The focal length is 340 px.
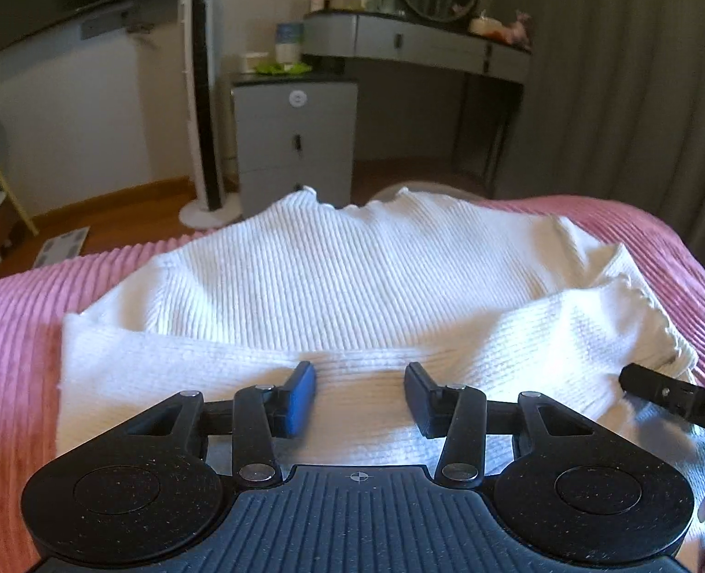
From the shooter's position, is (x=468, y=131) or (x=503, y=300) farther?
(x=468, y=131)

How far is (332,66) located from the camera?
1014 mm

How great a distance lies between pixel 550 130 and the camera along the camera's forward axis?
1.067 m

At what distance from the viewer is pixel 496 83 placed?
1266mm

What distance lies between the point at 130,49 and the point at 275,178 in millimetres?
892

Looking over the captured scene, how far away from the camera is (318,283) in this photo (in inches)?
8.55

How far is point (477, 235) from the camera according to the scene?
0.278 metres

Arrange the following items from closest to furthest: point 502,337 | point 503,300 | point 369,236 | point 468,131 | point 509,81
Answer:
point 502,337
point 503,300
point 369,236
point 509,81
point 468,131

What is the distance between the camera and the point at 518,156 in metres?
1.270

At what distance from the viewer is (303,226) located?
255 millimetres

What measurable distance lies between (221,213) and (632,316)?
4.326ft

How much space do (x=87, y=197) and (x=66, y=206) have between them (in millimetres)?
133

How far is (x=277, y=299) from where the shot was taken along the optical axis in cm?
20.3

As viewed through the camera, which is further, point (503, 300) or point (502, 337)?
point (503, 300)

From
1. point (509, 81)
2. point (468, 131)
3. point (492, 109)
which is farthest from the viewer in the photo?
point (468, 131)

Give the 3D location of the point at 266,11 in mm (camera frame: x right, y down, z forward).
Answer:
(-334, -1053, 975)

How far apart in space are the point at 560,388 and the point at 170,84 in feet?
5.120

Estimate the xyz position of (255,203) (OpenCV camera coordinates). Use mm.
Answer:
(-336, -289, 1140)

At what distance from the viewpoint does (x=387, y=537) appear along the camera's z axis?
45 mm

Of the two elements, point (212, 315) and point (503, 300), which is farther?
point (503, 300)

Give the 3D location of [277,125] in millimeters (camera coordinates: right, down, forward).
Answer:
(-235, -505, 985)

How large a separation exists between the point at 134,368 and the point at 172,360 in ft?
0.070

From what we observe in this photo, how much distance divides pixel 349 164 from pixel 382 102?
0.494m
